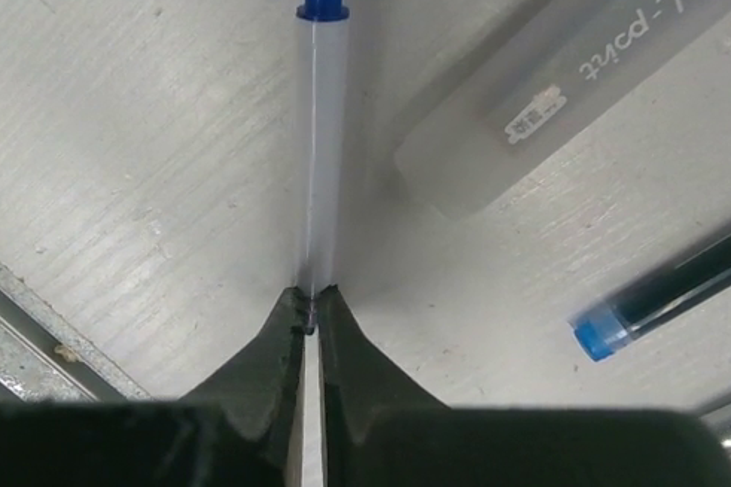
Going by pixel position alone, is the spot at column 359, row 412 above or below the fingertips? below
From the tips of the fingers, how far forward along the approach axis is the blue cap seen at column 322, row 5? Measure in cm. about 2.3 cm
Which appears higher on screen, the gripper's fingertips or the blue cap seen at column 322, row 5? the blue cap seen at column 322, row 5
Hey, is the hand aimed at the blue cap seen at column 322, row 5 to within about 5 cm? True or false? false
